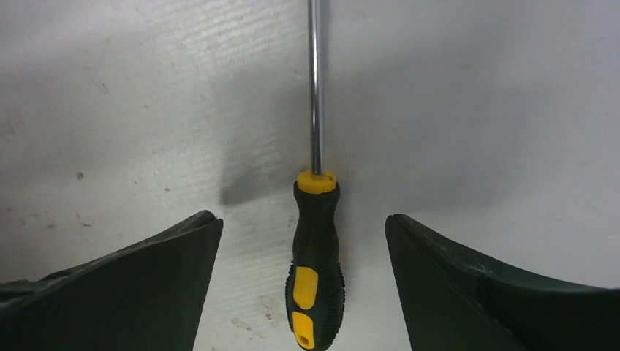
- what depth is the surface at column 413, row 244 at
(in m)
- 0.108 m
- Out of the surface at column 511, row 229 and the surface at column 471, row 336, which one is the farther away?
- the surface at column 511, row 229
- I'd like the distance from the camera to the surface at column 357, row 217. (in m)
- 0.159 m
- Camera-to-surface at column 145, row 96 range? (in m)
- 0.132 m
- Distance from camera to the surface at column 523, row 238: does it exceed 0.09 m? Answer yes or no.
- yes
